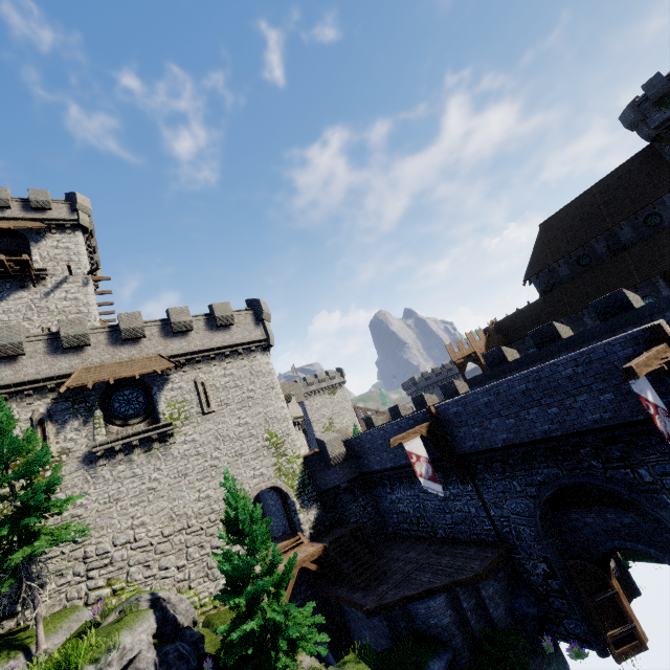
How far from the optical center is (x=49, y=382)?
62.4 ft

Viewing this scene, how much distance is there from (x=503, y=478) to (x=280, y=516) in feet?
55.9

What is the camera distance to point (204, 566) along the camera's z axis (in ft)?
60.6

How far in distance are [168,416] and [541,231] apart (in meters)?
43.4

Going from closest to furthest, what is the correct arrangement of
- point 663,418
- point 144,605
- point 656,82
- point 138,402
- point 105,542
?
1. point 663,418
2. point 144,605
3. point 105,542
4. point 138,402
5. point 656,82

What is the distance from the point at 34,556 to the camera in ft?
42.4

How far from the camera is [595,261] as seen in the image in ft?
112

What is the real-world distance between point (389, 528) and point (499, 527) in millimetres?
9280

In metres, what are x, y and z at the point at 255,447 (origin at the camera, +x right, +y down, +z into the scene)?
(-5.41, 7.71, 22.94)

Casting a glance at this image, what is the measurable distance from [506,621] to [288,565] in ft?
32.2

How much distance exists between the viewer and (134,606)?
13.6 meters

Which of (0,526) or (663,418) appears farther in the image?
(0,526)

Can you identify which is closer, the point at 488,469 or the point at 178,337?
the point at 488,469

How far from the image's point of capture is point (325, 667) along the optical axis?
1401cm

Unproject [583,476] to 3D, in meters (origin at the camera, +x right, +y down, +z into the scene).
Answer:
(9.40, 5.37, 12.67)

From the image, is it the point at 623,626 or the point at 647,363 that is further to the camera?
the point at 623,626

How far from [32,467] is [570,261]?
45.7 m

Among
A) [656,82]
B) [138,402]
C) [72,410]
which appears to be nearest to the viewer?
[72,410]

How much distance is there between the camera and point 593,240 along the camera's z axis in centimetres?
3378

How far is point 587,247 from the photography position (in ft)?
113

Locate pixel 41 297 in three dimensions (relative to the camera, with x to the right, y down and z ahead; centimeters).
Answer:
(-2253, -285, 2570)

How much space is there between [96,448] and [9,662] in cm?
860

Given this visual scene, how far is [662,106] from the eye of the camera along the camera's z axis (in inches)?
1109
